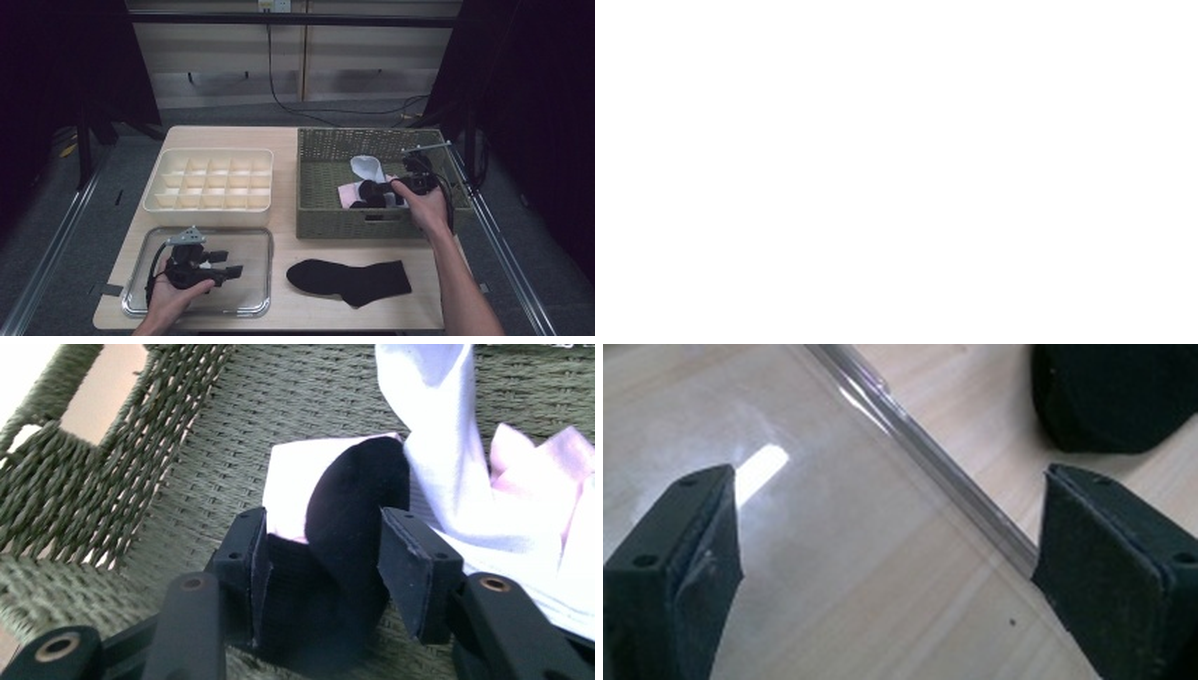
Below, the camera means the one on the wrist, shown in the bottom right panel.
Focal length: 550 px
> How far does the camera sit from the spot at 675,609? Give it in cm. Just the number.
6.8
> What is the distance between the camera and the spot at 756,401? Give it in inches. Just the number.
6.6
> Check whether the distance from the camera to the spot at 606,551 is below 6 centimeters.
No.
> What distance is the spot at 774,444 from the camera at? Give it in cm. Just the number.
16.4
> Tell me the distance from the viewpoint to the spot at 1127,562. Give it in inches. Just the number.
3.2
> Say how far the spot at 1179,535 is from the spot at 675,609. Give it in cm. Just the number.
6.9
